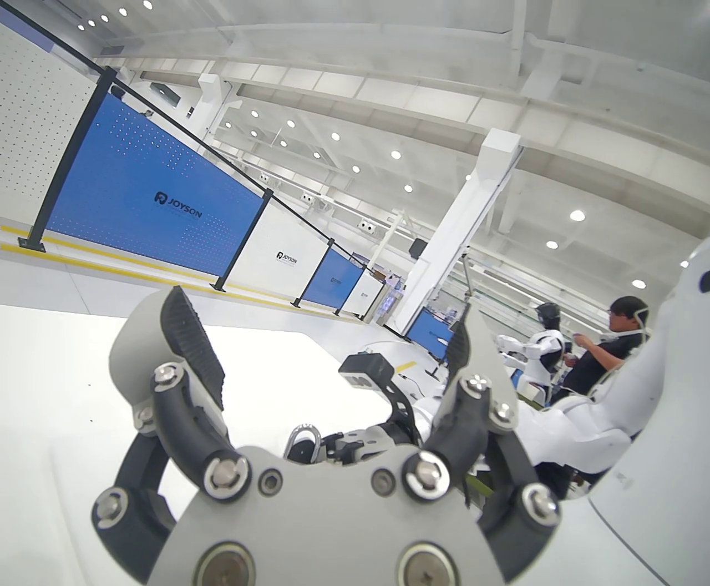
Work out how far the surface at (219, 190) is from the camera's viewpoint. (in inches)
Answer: 88.2 in
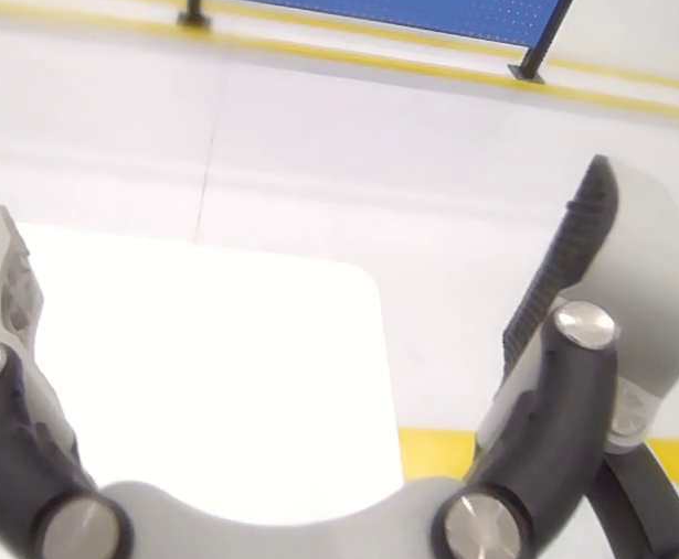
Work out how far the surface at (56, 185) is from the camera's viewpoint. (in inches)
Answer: 50.8 in
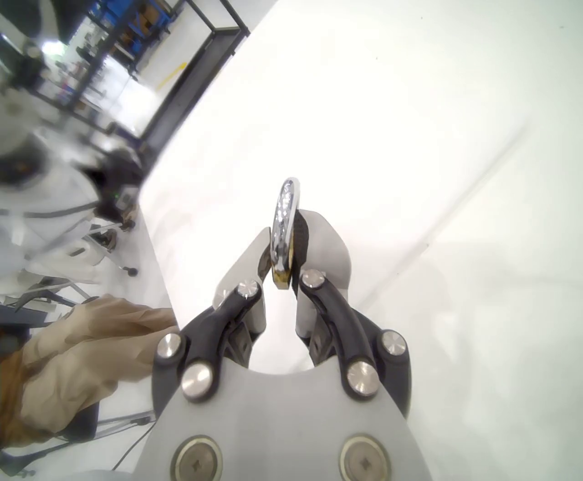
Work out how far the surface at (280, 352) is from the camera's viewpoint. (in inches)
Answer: 7.0 in
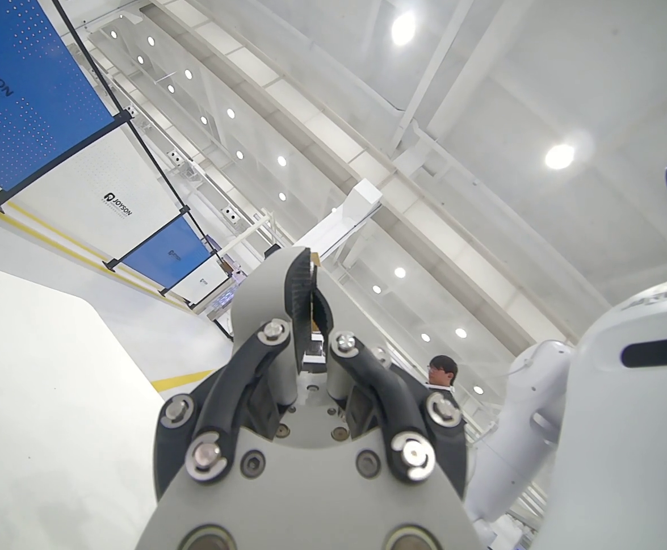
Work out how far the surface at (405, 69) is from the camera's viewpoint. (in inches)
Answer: 111.3 in
